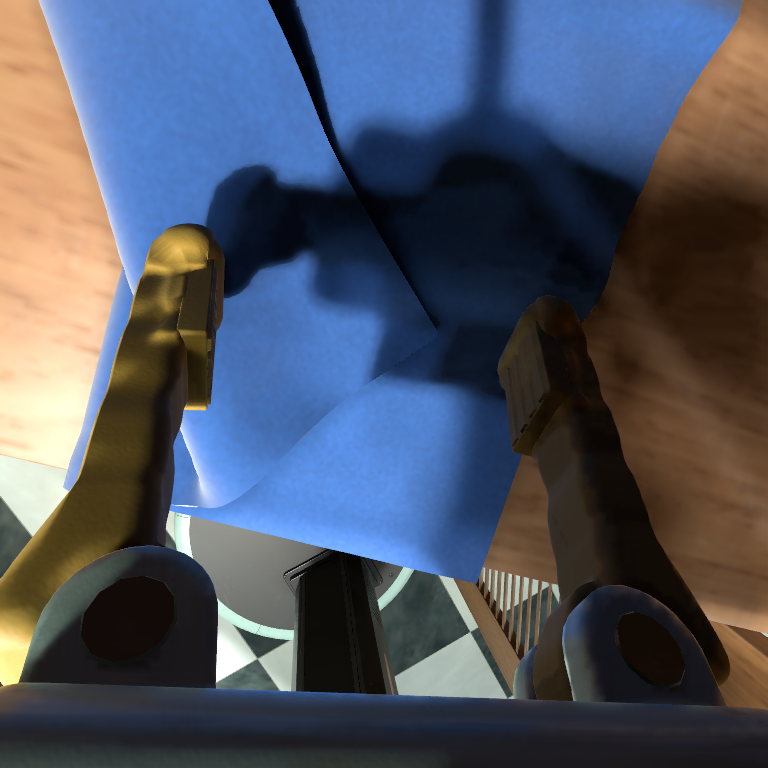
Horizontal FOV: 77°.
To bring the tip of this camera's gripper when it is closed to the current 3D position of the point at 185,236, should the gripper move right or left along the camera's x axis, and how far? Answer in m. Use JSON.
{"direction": "left", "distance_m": 0.043}

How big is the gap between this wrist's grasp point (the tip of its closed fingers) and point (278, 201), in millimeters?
53

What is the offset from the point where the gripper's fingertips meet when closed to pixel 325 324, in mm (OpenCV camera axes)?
(-18, -1, 35)

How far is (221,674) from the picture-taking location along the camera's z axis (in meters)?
1.04

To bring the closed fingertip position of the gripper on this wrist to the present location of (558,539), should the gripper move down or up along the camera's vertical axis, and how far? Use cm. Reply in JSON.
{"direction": "down", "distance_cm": 5.1}

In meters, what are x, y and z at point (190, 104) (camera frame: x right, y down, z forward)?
(-0.055, -0.079, 0.136)

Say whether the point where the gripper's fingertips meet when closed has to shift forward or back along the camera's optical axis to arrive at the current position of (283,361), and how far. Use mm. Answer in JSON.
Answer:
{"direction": "forward", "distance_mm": 30}

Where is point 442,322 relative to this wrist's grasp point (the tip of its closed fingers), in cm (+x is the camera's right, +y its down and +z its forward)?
(2.5, -0.3, 4.7)

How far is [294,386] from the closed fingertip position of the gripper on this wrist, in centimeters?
4.7

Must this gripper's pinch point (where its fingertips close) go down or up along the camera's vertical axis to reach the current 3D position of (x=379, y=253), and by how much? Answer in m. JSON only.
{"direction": "up", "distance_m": 0.025}

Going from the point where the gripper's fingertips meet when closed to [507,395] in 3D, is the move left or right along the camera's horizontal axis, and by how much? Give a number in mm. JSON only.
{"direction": "right", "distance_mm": 37}

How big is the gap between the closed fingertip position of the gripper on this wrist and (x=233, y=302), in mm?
48

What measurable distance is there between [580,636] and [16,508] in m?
1.14

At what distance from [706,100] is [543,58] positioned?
7.0 cm

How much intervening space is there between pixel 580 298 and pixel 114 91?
0.16 m

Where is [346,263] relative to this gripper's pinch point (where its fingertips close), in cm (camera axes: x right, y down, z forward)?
(-1.0, -2.1, 3.2)

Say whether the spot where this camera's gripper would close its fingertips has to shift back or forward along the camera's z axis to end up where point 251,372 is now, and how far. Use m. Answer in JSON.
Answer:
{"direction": "forward", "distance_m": 0.022}

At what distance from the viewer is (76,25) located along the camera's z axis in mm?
132

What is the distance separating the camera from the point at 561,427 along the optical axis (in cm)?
10.6

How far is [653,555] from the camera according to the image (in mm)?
79
